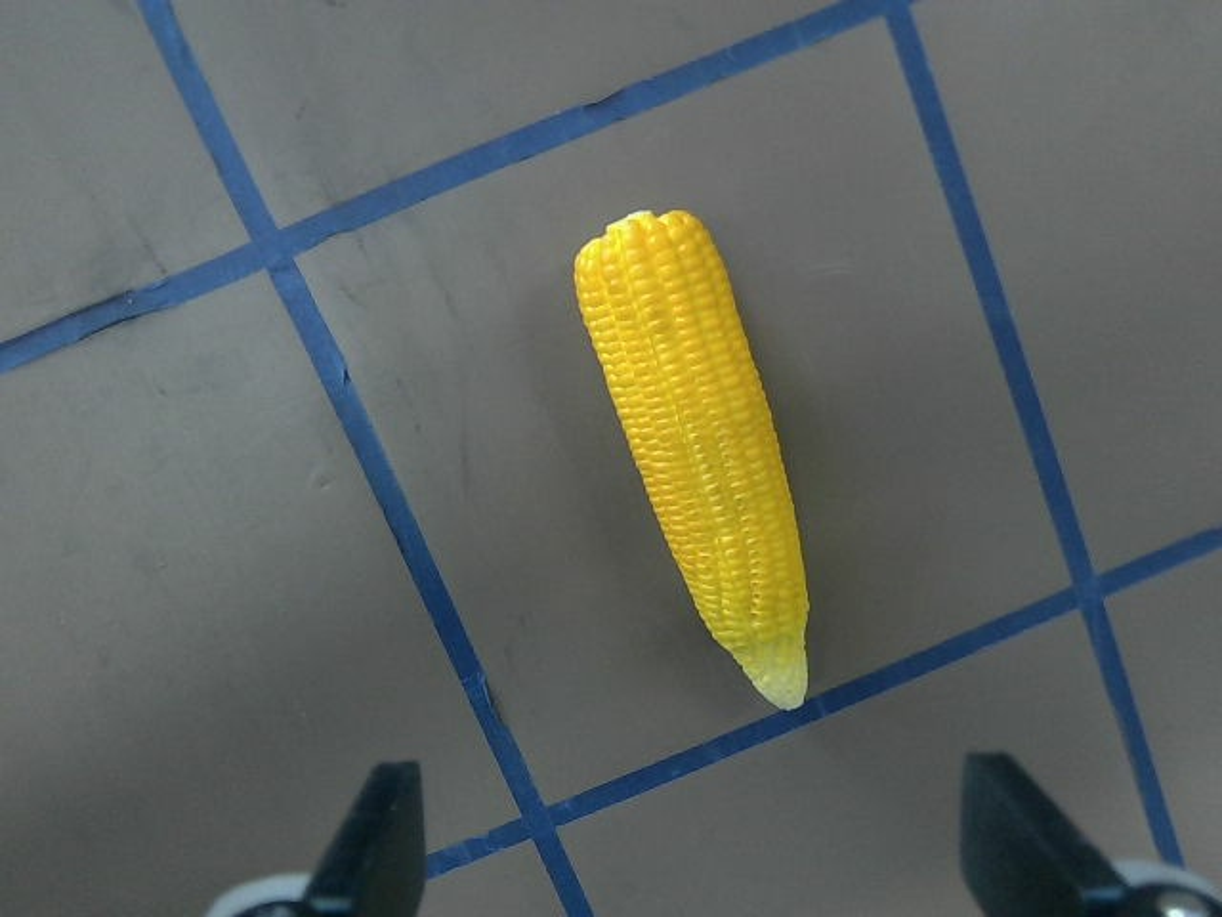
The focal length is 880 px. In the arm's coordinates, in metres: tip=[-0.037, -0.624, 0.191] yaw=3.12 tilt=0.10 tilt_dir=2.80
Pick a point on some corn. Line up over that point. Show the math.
Corn: at (655, 297)
Spot straight below the gripper: (603, 547)
Error right in the picture ≈ 0.014 m
Error up in the picture ≈ 0.092 m
Picture right, in the arm's axes = (cos(yaw), sin(yaw)) = (cos(3.12), sin(3.12)) = (-1.000, 0.022)
Picture up, in the arm's axes = (-sin(yaw), cos(yaw)) = (-0.022, -1.000)
Move = error right * picture right + error up * picture up = 0.014 * (-1.000, 0.022) + 0.092 * (-0.022, -1.000) = (-0.016, -0.092) m
New position = tip + move = (-0.037, -0.624) + (-0.016, -0.092) = (-0.053, -0.716) m
Length of the move = sqrt((-0.016)^2 + (-0.092)^2) = 0.093 m
Lined up before the move (within 0.02 m)? 0.093 >= 0.02, so no
